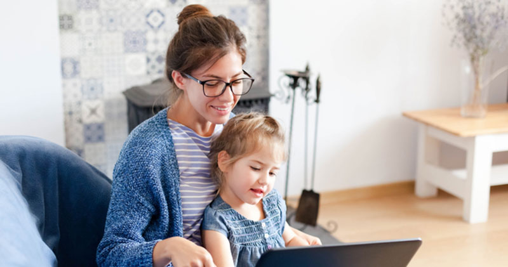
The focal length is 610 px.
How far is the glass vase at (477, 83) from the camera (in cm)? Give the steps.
Opposite edges: (480, 56), (476, 118)
True size ~ 33.2 cm
Size in the image = sqrt((480 - 476)**2 + (118 - 56)**2) = 62 px
Depth = focal length * true size / size in the image = 610 * 33.2 / 62 = 326.6 cm
